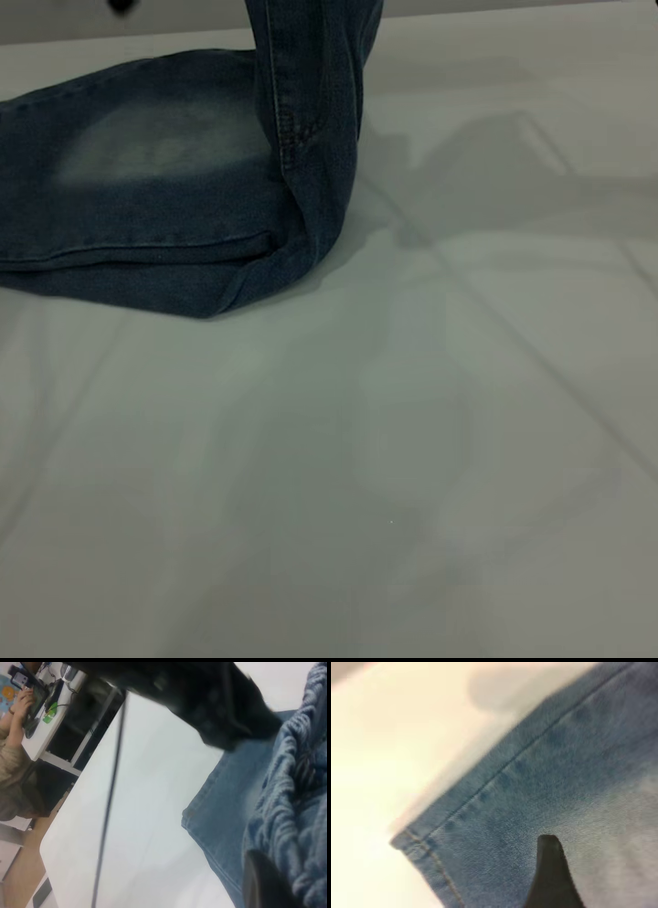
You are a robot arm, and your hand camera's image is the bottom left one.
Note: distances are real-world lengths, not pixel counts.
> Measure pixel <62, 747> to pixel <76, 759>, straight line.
I get 0.3 feet.
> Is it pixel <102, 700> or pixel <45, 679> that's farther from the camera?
Pixel <45, 679> is more distant.
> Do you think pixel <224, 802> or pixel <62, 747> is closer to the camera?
Going with pixel <224, 802>.
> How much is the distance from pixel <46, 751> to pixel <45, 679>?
Estimated: 1.9 feet.
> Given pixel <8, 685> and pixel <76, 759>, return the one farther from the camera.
Pixel <8, 685> is further away.
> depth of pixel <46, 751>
Around 4.9 feet.
